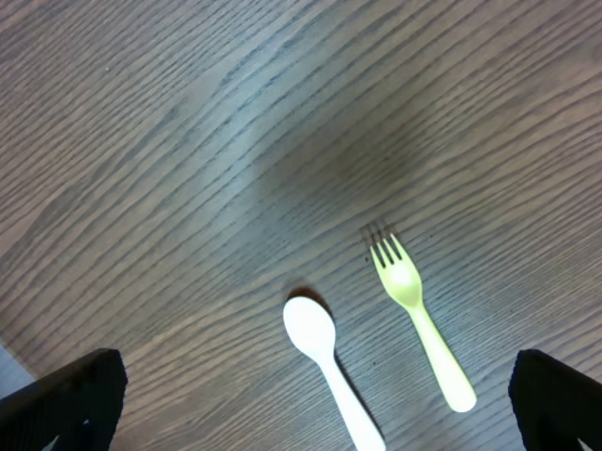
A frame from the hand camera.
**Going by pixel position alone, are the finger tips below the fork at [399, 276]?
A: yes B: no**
A

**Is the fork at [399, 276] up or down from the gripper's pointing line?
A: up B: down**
B

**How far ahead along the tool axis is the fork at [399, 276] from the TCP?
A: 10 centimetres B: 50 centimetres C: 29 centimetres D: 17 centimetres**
D

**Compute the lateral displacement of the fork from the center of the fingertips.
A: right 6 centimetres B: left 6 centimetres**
A

